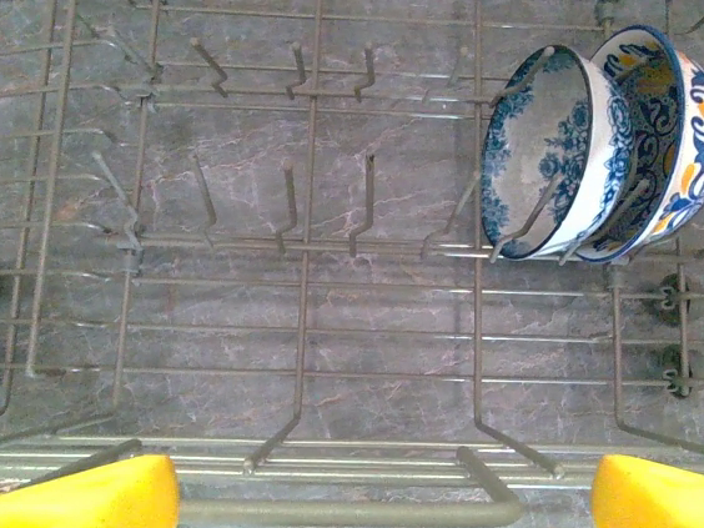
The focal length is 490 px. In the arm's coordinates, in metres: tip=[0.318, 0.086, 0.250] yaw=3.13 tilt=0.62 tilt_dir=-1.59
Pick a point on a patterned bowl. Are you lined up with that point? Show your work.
Patterned bowl: pixel (697, 130)
Spot straight below the gripper: (382, 407)
Error right in the picture ≈ 0.139 m
Error up in the picture ≈ 0.127 m
Picture right, in the arm's axes = (cos(yaw), sin(yaw)) = (cos(3.13), sin(3.13)) = (-1.000, 0.012)
Picture up, in the arm's axes = (-sin(yaw), cos(yaw)) = (-0.012, -1.000)
Move = error right × picture right + error up × picture up = 0.139 × (-1.000, 0.012) + 0.127 × (-0.012, -1.000) = (-0.141, -0.125) m
Target = tip + move = (0.318, 0.086) + (-0.141, -0.125) = (0.177, -0.039) m
Distance to move = √((-0.141)² + (-0.125)²) = 0.188 m
Lined up (within 0.02 m)? 0.188 ≥ 0.02, so no
